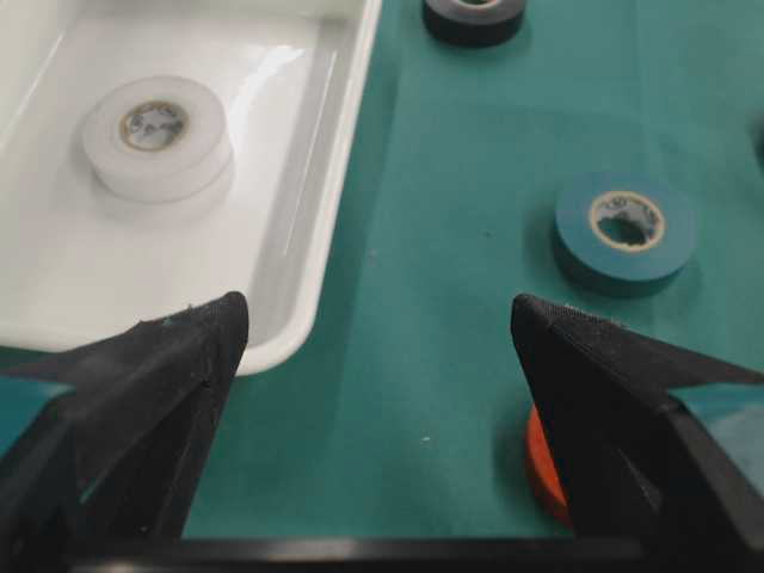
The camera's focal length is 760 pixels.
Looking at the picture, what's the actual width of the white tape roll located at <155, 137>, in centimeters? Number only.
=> 7.3
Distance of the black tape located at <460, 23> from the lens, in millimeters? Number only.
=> 464
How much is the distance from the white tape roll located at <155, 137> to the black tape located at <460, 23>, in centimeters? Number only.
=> 19.6
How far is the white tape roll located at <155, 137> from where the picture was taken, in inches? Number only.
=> 16.2
